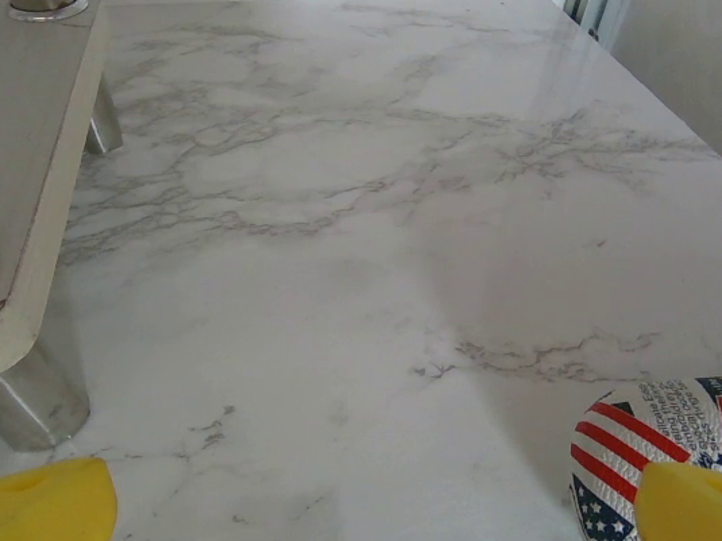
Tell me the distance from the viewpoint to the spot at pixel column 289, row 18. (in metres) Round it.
Around 0.39 metres.
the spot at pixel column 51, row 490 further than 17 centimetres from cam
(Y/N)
N.
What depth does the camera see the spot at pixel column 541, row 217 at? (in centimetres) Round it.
The camera is 25 centimetres from the spot at pixel column 541, row 217.
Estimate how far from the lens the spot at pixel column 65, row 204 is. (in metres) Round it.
Its depth is about 0.16 metres.
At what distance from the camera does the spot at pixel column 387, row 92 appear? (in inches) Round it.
I'd estimate 13 inches.
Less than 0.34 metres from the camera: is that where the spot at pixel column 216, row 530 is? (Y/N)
Y.
